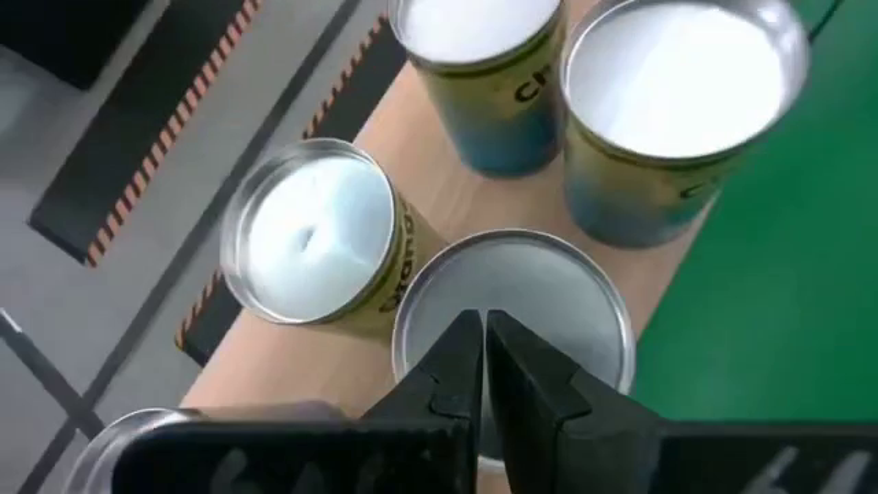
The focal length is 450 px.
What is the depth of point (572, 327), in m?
0.12
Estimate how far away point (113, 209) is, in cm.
169.3
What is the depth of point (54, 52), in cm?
182.6
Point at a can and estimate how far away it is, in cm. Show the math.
Pixel: (516, 272)
Edges: (403, 302), (627, 314)
Span in the image = √((627 - 403)² + (314 - 302)²) = 224 px
Actual span ≈ 6.2 cm
Depth = focal length · actual span / span in the image = 450 · 6.2 / 224 = 12.5 cm
